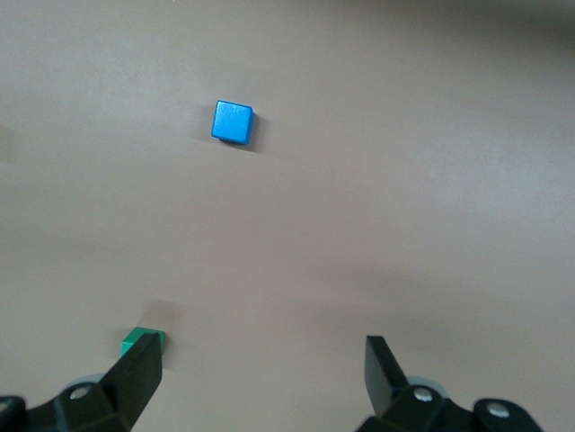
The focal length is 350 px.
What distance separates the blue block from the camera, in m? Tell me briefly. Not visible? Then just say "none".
Estimated at 0.487 m.

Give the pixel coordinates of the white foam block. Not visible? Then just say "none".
none

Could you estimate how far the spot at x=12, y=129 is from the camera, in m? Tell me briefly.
Depth: 0.523 m.

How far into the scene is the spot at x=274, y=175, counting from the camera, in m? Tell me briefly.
About 0.541 m from the camera.

